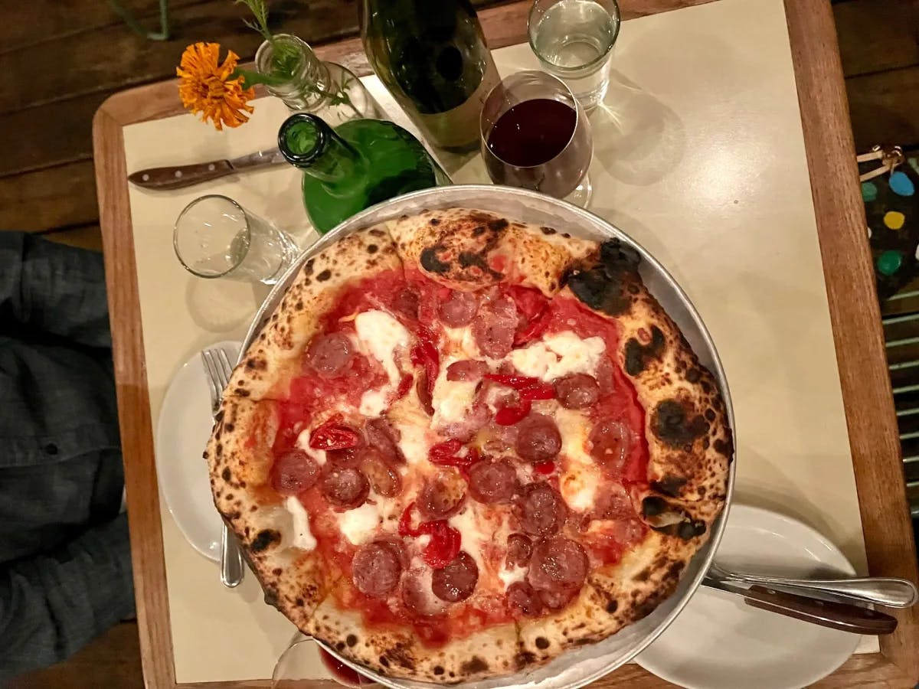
Query: For this image, determine the depth of the knife located at 810,608. Roughly is fine.
Result: 69 cm.
Query: Estimate the camera's range to the fork located at 217,386. Roughly is fine.
Result: 82 cm.
Query: Is the green glass bottle located at 353,164 nearer the camera than the white plate located at 188,455 is?
Result: Yes.
Query: Please tell me the depth of the drinking glass located at 537,137 as seen from the camera. Roughly is fine.
Result: 76 cm.
